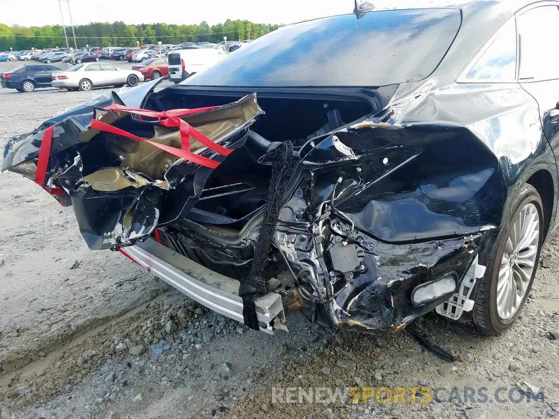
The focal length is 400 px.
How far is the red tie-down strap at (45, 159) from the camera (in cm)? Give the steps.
Edge pixels: (49, 126), (62, 205)
Physical size ≈ 35.3 cm
Size in pixels = √((62 − 49)² + (205 − 126)²) = 80 px
Distance from the camera = focal length × physical size ÷ size in pixels = 400 × 35.3 ÷ 80 = 176.5 cm
